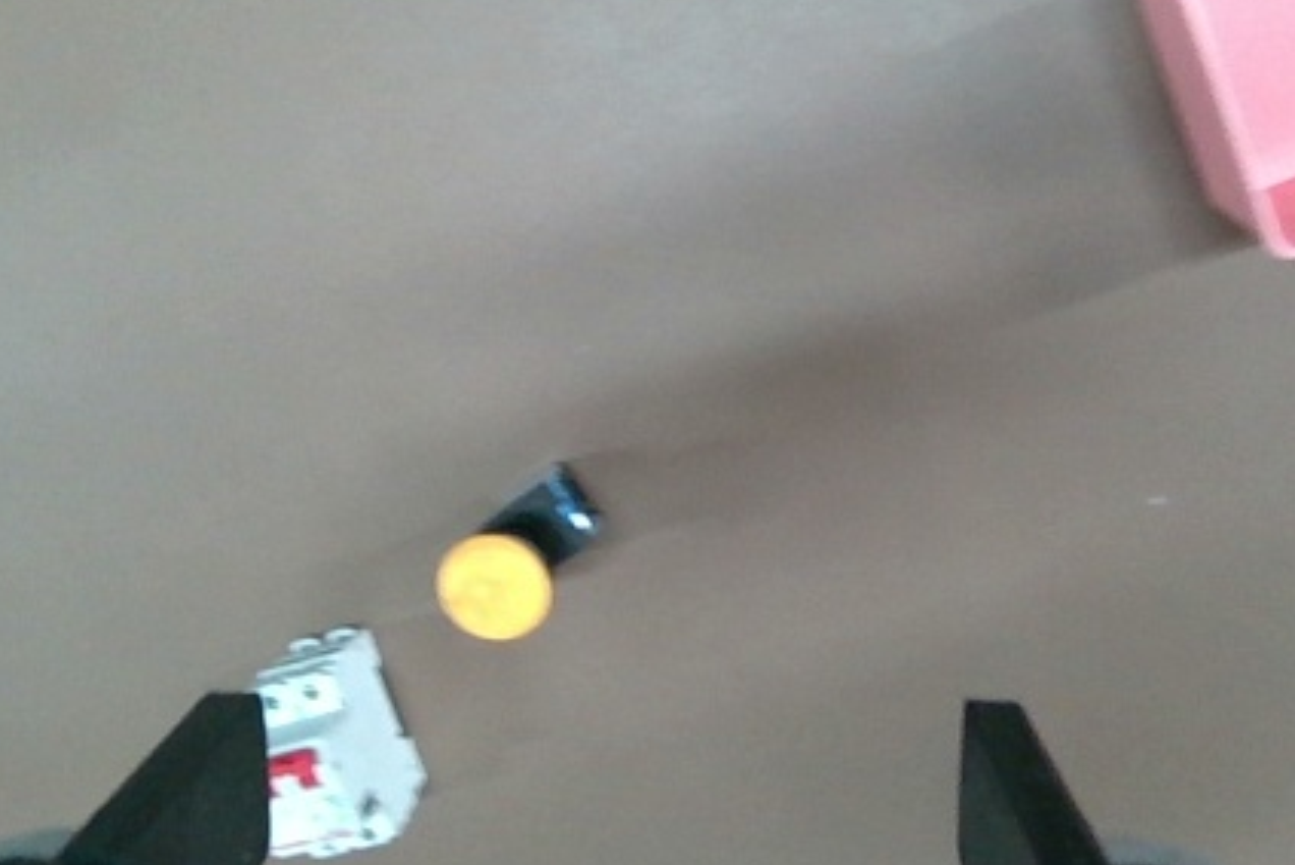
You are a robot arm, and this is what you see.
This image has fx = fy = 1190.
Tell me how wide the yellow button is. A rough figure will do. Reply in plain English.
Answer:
The true width of the yellow button is 41mm.
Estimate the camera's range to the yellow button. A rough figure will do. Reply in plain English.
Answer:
The camera depth at the yellow button is 412mm.
